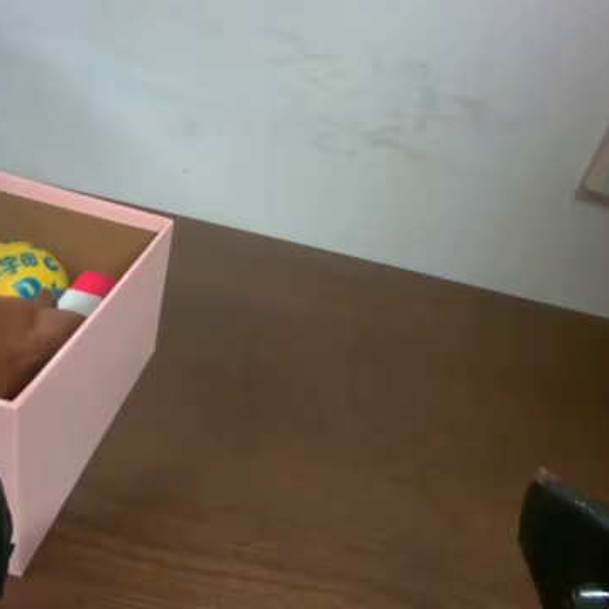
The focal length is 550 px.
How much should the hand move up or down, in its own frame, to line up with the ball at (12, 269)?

down: 4.7 cm

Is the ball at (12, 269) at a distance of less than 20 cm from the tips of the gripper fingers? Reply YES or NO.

NO

